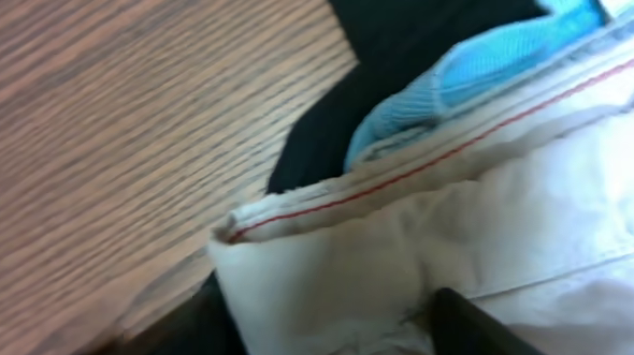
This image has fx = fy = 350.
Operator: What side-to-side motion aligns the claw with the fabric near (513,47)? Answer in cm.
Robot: right: 5.6 cm
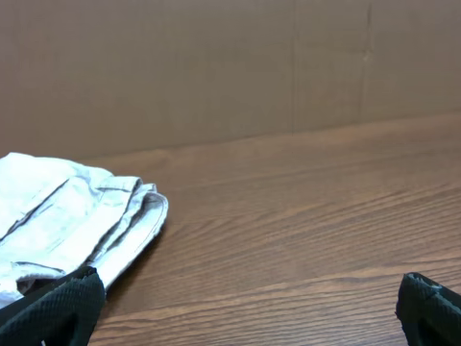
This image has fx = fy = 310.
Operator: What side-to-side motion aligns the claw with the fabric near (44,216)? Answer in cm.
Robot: left: 24.5 cm
